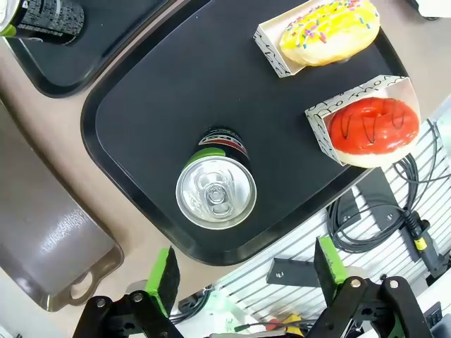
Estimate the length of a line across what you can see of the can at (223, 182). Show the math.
Physical size ≈ 4.6 cm
Opposite edges: (188, 162), (255, 200)
Size in the image = √((255 - 188)² + (200 - 162)²) = 77 px
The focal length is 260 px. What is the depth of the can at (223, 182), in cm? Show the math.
Distance = focal length · physical size / size in the image = 260 · 4.6 / 77 = 15.5 cm
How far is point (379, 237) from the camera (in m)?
0.408
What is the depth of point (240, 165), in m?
0.145
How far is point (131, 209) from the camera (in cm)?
26.7
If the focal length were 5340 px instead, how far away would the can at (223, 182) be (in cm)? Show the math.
Distance = focal length · physical size / size in the image = 5340 · 4.6 / 77 = 319.0 cm
